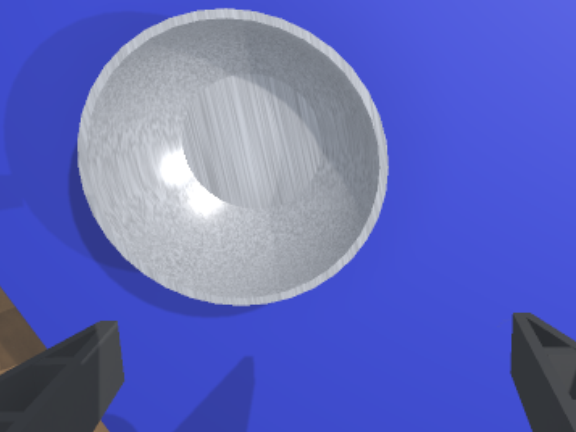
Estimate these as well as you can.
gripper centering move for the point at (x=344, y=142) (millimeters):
right by 1, then up by 11
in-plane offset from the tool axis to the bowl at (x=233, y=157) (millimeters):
left by 44, then up by 4
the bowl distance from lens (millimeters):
228
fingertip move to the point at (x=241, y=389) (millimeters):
left by 47, then down by 105, then forward by 134
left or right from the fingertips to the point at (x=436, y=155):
right
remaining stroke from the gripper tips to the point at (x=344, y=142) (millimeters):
119
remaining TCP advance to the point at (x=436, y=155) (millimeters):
131
